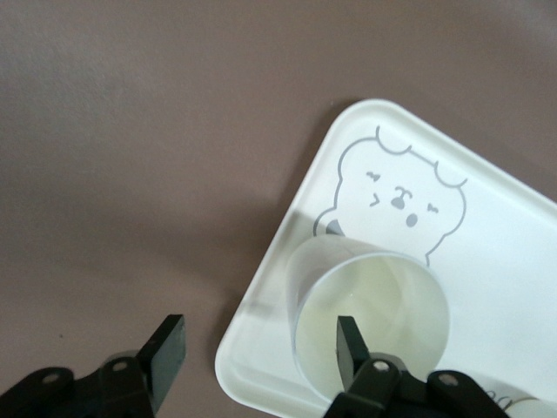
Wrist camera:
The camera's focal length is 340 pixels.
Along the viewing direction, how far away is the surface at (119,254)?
About 20.8 centimetres.
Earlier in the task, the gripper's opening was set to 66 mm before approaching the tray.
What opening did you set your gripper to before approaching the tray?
66 mm
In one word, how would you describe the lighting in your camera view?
Dim
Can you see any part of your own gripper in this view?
Yes, its black fingers.
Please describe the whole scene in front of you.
A white tray with a grey line drawing of a bear's face lies on a plain brownish surface. A white cup is on the tray, with its open rim facing the camera. Two black gripper fingers reach in from the bottom edge, and part of another pale object shows at the bottom right corner.
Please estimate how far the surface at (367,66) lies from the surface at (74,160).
About 18.8 centimetres.
